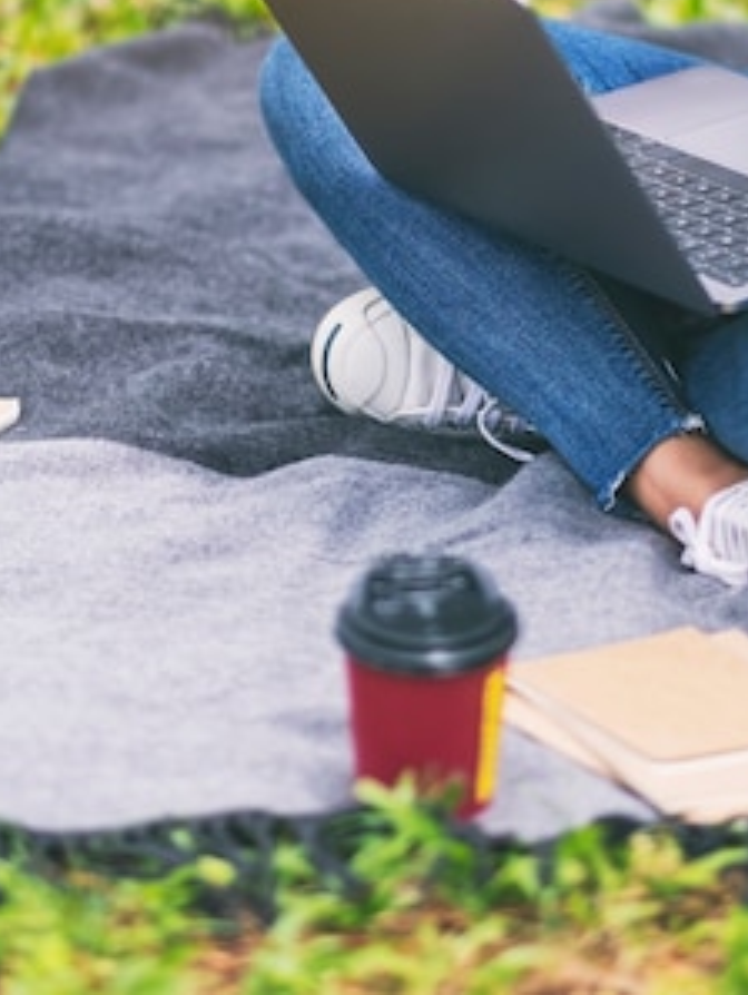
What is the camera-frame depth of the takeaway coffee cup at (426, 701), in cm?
191.8
